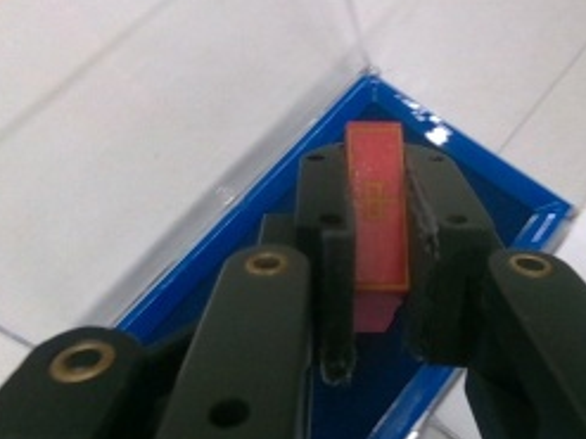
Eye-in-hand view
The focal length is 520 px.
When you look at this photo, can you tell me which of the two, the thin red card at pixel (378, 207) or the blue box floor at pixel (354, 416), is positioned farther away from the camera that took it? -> The blue box floor is further.
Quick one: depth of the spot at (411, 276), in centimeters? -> It's about 9.6cm away.
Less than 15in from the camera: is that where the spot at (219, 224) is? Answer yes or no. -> Yes
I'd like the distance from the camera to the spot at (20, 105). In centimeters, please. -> 20.6cm.
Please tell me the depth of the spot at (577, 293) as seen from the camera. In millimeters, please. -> Its depth is about 70mm.
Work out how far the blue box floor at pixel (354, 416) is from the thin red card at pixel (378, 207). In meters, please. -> Estimated: 0.065m.
